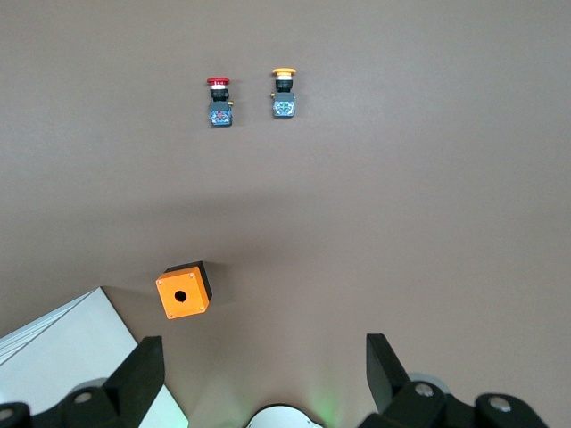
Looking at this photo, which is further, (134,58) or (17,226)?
(17,226)

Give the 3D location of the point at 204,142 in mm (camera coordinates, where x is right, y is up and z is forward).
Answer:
(-148, 131, 616)

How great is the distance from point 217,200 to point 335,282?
0.903 ft

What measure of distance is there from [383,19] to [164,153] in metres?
0.44

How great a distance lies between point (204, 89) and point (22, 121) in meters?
0.33

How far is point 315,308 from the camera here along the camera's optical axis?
2.253 feet

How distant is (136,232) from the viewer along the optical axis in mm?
652

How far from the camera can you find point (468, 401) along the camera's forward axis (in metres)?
0.73

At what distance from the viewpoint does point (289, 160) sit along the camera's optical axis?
623mm

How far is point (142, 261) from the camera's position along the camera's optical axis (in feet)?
2.18

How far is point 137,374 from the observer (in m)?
0.12

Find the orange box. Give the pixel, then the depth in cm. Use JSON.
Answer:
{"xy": [184, 292], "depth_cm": 61.5}

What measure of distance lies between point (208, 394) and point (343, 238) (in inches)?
17.44

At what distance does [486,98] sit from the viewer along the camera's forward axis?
0.60 m

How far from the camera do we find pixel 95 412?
3.80 inches

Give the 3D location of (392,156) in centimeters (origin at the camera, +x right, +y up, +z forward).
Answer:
(18.8, 10.6, 62.0)

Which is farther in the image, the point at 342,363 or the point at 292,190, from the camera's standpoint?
the point at 342,363
